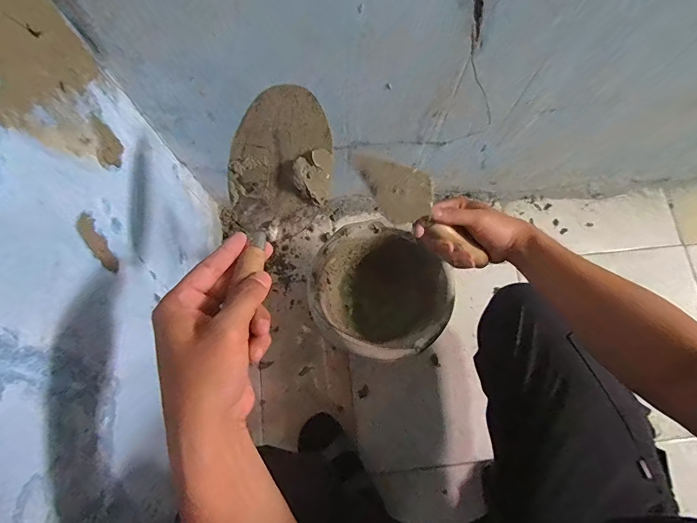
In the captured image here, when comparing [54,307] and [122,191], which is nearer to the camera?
[54,307]

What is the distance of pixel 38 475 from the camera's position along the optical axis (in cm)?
30.4

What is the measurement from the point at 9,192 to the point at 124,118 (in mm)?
232

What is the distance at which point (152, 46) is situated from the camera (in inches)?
17.21

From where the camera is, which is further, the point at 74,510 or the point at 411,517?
the point at 411,517

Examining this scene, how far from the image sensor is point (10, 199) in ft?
0.995

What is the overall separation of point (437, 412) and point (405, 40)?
2.244 ft

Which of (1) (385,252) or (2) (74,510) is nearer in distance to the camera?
(2) (74,510)

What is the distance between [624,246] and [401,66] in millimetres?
746

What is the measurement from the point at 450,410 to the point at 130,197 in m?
0.702

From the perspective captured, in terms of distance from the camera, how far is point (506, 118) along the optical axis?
63.8cm

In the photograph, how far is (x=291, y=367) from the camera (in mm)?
824

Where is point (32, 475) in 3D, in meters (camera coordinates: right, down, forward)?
(-0.242, 0.164, 0.298)

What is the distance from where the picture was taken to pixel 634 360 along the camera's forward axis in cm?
42.7

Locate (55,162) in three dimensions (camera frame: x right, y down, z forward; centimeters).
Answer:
(-27.1, -9.2, 36.1)

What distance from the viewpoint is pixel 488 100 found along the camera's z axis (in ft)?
1.944

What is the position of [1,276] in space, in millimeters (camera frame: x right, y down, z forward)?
(-257, 11, 289)

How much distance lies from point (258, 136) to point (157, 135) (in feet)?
0.867

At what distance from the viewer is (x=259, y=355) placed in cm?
30.0

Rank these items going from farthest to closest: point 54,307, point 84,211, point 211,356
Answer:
point 84,211, point 54,307, point 211,356

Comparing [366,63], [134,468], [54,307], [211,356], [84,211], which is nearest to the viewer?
[211,356]

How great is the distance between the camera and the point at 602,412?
51.5 cm

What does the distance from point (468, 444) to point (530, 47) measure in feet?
2.320
